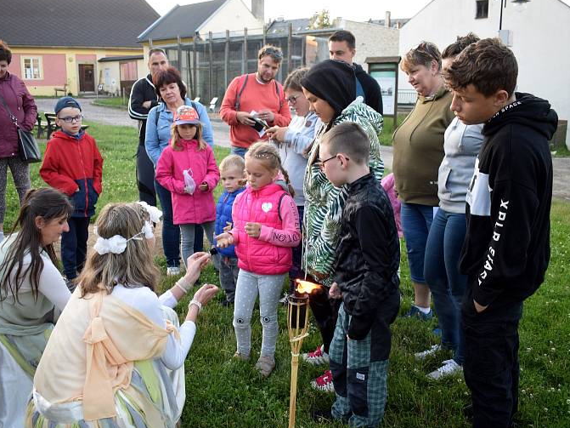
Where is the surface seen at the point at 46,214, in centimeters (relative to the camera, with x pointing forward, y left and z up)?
(316, 144, -1)

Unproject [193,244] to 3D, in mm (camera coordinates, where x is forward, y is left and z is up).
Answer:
(5630, 984, -328)

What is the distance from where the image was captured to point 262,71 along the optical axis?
5933mm

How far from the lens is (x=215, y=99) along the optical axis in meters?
22.3

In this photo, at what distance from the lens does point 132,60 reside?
44381 mm

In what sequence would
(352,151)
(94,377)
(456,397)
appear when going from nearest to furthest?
(94,377)
(352,151)
(456,397)

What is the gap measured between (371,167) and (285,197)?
69cm

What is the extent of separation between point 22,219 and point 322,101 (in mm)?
2029

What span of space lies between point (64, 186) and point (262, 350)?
2.80 meters

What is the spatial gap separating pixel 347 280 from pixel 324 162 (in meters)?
0.69

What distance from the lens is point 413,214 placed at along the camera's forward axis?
170 inches

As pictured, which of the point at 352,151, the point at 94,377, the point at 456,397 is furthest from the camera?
the point at 456,397

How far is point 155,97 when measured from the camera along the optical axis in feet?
21.0

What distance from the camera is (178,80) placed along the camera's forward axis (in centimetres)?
585

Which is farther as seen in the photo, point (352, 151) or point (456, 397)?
point (456, 397)

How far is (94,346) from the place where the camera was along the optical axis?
2479 mm

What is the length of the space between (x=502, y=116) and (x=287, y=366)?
7.54 ft

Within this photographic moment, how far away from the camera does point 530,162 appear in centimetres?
239

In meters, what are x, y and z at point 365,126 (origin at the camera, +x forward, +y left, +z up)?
(3.40, -0.52, 0.56)

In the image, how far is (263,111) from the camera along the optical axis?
5822 millimetres

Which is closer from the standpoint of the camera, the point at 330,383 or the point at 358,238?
the point at 358,238

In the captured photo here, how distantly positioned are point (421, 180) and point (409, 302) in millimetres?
1508

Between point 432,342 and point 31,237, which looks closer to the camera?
point 31,237
